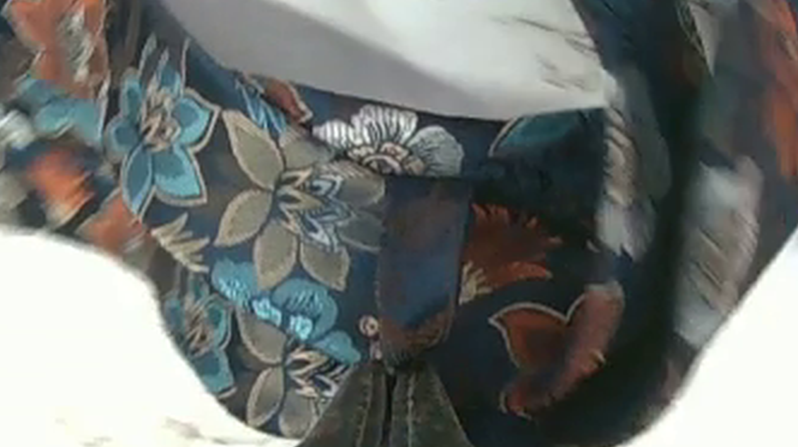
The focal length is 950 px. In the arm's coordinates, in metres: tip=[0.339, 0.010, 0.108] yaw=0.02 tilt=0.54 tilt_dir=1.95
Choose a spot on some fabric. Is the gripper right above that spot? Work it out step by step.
Fabric: at (556, 258)
Spot straight below the gripper: (493, 198)
Gap right in the picture ≈ 0.021 m
Gap up in the picture ≈ 0.010 m (as if seen from straight overhead; perspective puts the point's pixel below the landing spot)
Picture right, in the arm's axes = (cos(yaw), sin(yaw)) = (cos(0.02), sin(0.02)) = (1.000, 0.020)
Picture up, in the arm's axes = (-sin(yaw), cos(yaw)) = (-0.020, 1.000)
Move = gap right × picture right + gap up × picture up = 0.021 × (1.000, 0.020) + 0.010 × (-0.020, 1.000) = (0.021, 0.010) m
Goal = tip + move = (0.339, 0.010) + (0.021, 0.010) = (0.360, 0.020) m
Distance to move = √(0.021² + 0.010²) = 0.023 m
Lined up (within 0.02 m)? 0.023 ≥ 0.02, so no
